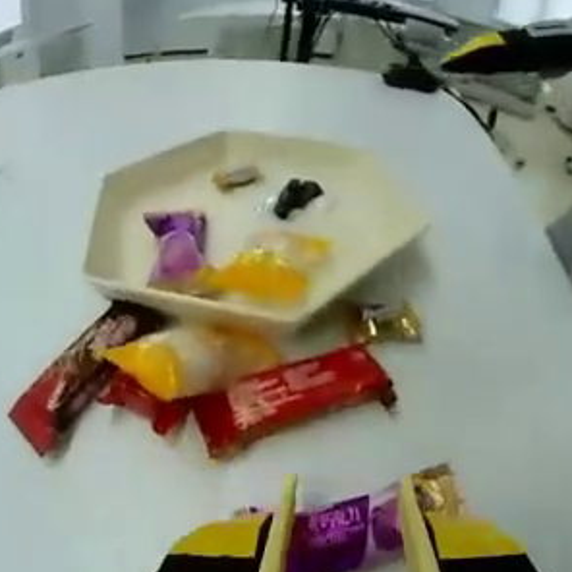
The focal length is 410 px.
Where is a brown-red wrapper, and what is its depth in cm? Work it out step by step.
Pixel: (275, 399)
Opposite edges: (200, 427), (382, 370)
Apparent span = √((382 − 200)² + (427 − 370)²) = 191 px
True span ≈ 8.5 cm
Depth = focal length × true span / apparent span = 410 × 8.5 / 191 = 18.2 cm
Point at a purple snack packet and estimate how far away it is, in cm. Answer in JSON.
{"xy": [180, 232], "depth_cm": 21.0}
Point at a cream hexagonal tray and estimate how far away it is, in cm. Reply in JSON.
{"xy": [364, 213], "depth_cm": 27.6}
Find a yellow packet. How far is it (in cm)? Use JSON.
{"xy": [269, 271], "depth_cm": 19.3}
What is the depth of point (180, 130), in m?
0.37
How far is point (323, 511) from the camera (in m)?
0.14
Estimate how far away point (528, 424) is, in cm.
19.3
